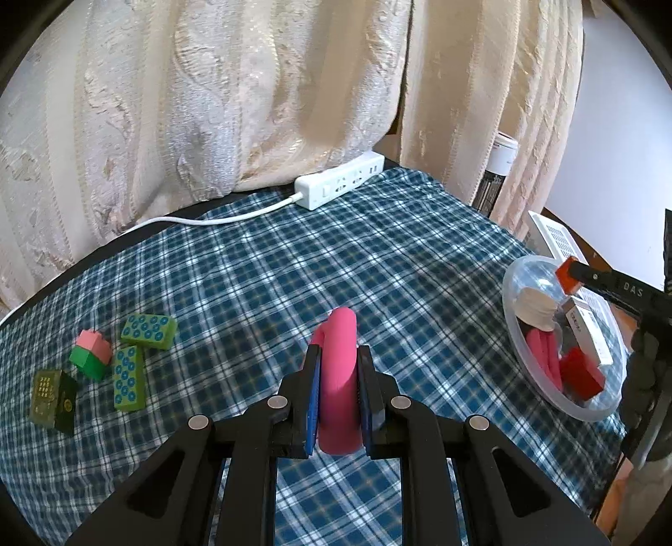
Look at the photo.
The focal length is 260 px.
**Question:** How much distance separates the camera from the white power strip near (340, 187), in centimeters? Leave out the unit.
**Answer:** 37.8

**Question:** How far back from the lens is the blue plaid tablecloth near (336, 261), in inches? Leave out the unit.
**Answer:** 11.4

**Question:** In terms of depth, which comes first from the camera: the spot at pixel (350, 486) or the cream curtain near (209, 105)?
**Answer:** spot at pixel (350, 486)

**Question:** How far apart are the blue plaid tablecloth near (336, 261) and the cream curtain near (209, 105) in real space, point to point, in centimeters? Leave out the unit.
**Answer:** 23.8

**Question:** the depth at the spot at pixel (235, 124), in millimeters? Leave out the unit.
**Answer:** 259

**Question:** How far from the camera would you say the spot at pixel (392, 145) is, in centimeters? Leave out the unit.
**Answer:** 49.1

